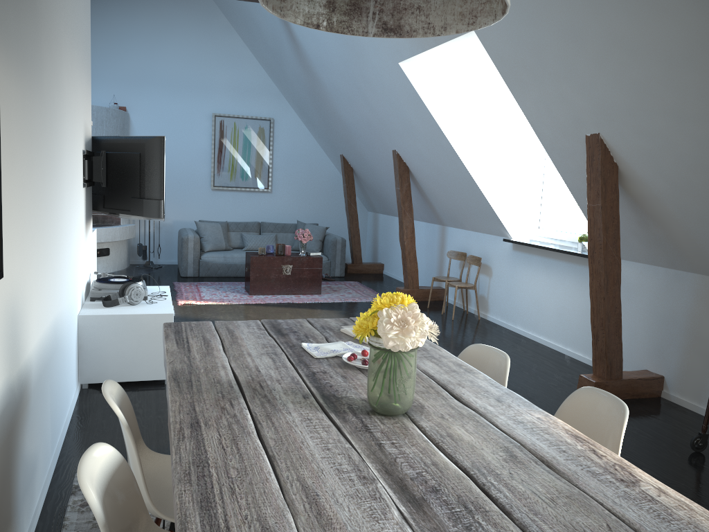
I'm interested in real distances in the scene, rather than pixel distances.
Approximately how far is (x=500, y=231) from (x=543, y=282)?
2.88 ft

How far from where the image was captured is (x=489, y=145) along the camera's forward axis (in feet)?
20.3

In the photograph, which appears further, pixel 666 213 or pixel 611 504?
pixel 666 213

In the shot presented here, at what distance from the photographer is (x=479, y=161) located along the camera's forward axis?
6.19 metres

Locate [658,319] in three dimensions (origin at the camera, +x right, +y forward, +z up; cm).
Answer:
(227, 459, -40)

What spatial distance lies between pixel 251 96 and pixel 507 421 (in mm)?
8869

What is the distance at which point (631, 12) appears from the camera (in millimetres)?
3183

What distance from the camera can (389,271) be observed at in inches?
384

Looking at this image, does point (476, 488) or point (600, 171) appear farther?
point (600, 171)

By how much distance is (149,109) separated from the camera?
9.39 metres

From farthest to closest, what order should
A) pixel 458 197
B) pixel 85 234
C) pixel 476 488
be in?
pixel 458 197
pixel 85 234
pixel 476 488

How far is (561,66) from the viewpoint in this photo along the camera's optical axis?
154 inches

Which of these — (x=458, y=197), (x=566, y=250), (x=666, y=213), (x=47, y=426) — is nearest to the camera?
(x=47, y=426)

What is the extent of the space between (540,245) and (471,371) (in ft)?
12.4

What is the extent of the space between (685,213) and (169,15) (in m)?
8.05

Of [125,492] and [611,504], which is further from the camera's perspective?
[125,492]

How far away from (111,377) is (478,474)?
10.9 feet

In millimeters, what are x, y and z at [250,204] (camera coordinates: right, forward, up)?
(-1700, 10081, 1006)

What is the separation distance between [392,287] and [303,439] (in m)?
7.15

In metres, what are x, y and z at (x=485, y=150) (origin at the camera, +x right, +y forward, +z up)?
(1.32, 6.19, 1.16)

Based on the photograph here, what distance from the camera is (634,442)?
3693mm

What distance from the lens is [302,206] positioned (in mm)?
10352

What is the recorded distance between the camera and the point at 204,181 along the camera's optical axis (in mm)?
9803
